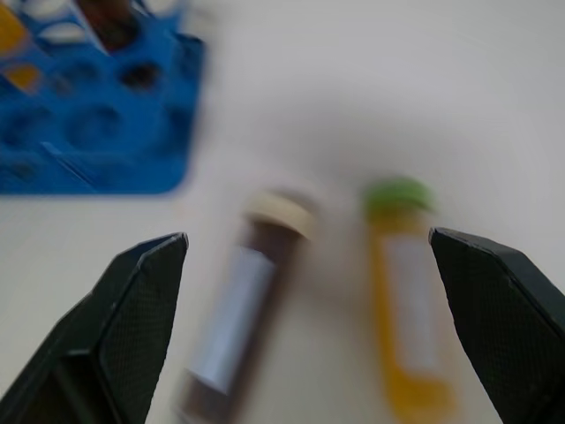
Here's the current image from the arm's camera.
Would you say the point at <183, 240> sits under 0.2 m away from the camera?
yes

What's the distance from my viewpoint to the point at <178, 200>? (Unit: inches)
around 8.1 in

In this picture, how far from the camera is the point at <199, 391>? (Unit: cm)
around 15.8 cm

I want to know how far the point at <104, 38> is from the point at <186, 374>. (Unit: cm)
around 18.3 cm

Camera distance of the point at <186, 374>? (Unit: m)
around 0.162 m

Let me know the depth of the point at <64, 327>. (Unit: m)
around 0.058 m

